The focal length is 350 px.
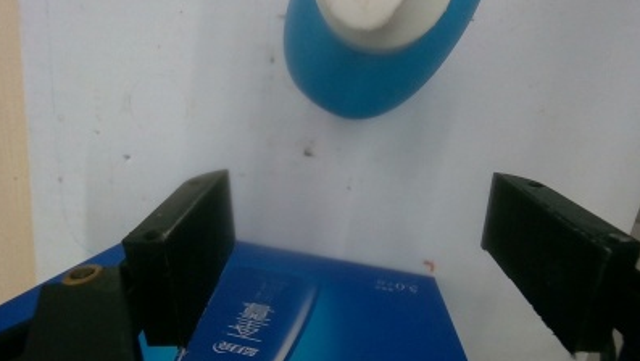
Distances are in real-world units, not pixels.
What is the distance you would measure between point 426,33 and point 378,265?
0.23 m

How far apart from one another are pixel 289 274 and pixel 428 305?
0.10m

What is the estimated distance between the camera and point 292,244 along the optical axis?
29.5 centimetres

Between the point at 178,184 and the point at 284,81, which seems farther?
the point at 178,184

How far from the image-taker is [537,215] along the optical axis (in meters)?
0.08

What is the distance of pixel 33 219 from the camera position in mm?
320

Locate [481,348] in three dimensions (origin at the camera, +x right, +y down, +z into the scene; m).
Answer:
(0.139, 0.145, 0.297)

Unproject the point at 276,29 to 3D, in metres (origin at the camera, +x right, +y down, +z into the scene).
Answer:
(-0.032, -0.112, 0.261)

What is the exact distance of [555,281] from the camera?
0.08 metres

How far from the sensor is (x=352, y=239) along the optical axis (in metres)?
0.29

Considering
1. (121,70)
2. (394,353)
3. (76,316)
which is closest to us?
(76,316)

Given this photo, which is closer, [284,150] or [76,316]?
[76,316]

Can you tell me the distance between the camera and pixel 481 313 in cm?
29.0

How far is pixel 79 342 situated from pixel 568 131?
303mm

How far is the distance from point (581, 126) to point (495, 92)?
67mm

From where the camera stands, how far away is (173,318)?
0.08m

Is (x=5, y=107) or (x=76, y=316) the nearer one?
(x=76, y=316)

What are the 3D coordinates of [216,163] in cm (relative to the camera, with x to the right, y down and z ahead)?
(-8.4, -1.4, 28.8)

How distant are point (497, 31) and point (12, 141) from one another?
40.5cm

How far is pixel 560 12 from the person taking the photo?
0.780 ft

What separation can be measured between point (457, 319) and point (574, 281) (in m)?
0.25

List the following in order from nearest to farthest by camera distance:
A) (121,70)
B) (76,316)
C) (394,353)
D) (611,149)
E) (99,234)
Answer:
(76,316) < (394,353) < (611,149) < (121,70) < (99,234)

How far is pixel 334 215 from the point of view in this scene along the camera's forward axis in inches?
11.24
